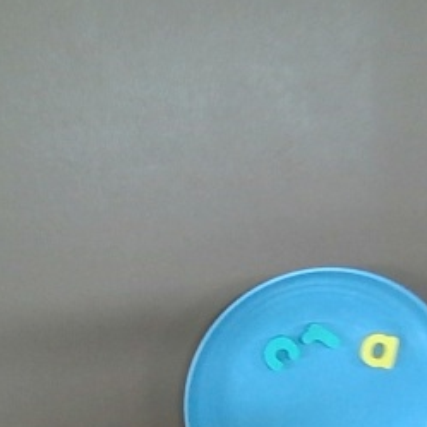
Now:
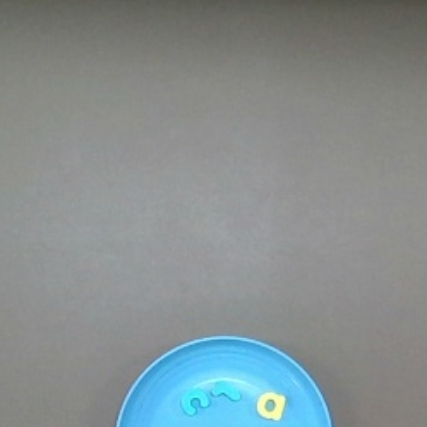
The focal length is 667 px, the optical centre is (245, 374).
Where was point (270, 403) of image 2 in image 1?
[378, 348]
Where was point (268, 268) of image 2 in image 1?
[369, 165]
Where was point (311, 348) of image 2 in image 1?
out of view
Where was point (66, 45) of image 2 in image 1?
out of view
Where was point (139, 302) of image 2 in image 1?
[197, 226]
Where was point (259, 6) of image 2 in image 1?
out of view
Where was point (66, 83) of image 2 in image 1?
out of view
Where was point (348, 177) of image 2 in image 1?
out of view
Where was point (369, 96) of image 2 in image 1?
out of view
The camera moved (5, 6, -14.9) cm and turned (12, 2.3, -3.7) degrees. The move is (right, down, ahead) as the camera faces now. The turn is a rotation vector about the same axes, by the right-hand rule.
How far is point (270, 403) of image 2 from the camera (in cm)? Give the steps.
Match in image 1: (378, 348)
Lens distortion: small
With the camera's turn undone = (378, 348) rotated by (-12, -2.3, 3.7) degrees = (349, 496)
Disparity in y = 496 - 403 = 93 px
Pixels from centre = 496 - 374 = 122 px
Depth = (focal length * move down - pixels from centre * move ahead) / disparity = (667 * 6 - 122 * (-14.9)) / 93 = (4002 - (-1817.8)) / 93 = 5819.8 / 93 = 62.6 cm
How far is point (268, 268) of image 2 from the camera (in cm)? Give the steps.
Match in image 1: (369, 165)
Lens distortion: small
With the camera's turn undone = (369, 165) rotated by (-12, -2.3, 3.7) degrees = (345, 319)
Disparity in x = 345 - 268 = 77 px
Pixels from centre = 345 - 245 = 100 px
Depth = (focal length * move right - pixels from centre * move ahead) / disparity = (667 * 5 - 100 * (-14.9)) / 77 = (3335 - (-1490)) / 77 = 4825 / 77 = 62.7 cm
